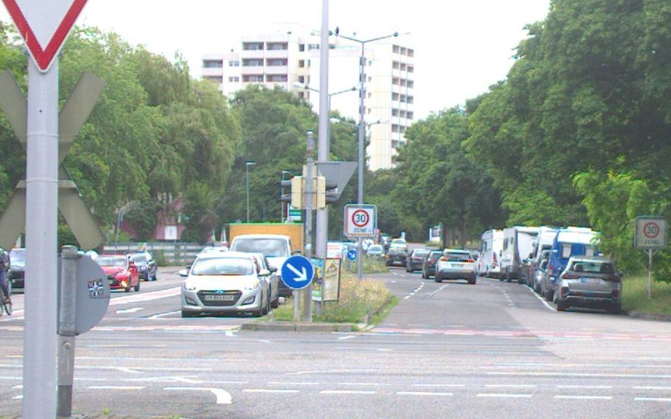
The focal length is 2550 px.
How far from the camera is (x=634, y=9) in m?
67.3

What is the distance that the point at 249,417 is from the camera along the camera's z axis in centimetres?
2017

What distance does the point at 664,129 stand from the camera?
7111 cm

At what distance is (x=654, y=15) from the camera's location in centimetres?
6624

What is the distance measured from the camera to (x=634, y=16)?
66804 mm
